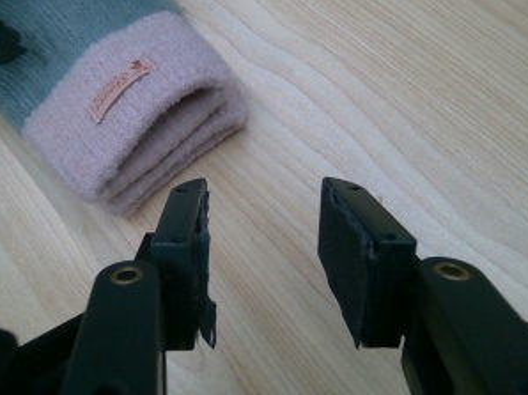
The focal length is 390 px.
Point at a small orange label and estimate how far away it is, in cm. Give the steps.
Position in the image: (142, 66)
Edges: (90, 114), (148, 59)
Size in the image = sqrt((148 - 90)**2 + (114 - 59)**2) = 80 px
Actual size ~ 3.1 cm
Depth = focal length * actual size / size in the image = 390 * 3.1 / 80 = 15.1 cm
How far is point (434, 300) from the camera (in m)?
0.062
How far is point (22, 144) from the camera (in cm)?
18.8
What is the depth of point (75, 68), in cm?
16.0
